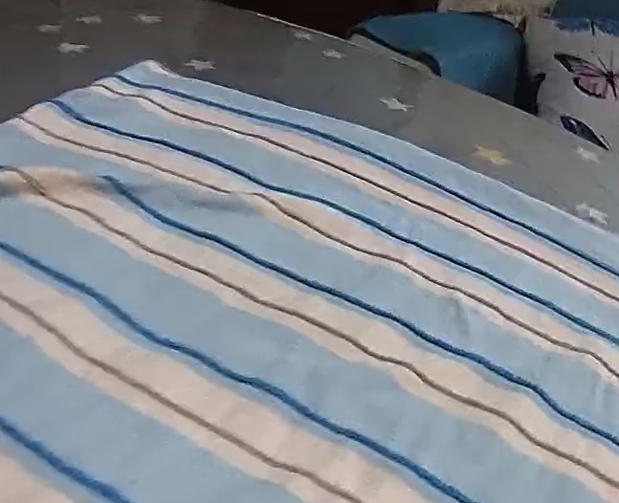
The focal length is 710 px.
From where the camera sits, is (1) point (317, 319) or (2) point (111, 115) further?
(2) point (111, 115)

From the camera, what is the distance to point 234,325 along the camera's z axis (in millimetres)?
239

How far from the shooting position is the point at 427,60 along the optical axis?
1231mm

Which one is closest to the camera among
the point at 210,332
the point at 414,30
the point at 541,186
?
the point at 210,332

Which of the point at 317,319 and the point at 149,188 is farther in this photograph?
the point at 149,188

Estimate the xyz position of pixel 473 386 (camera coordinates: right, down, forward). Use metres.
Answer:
(0.057, 0.045, 0.237)

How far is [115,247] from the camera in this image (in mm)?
264

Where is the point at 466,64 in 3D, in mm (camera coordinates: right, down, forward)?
(303, -366, 1315)

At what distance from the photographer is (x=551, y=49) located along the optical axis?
146.9cm

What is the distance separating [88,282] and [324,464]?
0.355 ft

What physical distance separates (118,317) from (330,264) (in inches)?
3.62

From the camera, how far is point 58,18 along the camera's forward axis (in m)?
0.57

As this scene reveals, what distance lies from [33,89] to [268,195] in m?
0.19

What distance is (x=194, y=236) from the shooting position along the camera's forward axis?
283 mm

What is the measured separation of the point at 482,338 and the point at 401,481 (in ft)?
0.29

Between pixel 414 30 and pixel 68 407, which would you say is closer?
pixel 68 407

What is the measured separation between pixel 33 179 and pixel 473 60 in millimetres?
1192

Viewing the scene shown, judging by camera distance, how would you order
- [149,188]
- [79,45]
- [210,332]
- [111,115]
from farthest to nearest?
[79,45] > [111,115] > [149,188] > [210,332]

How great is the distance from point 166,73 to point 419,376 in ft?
0.93

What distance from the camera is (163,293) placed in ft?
0.81

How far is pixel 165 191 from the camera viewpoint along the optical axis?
0.31m

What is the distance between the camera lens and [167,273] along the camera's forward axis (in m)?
0.26

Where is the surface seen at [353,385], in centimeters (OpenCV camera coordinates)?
(1.4, 4.3, 22.4)
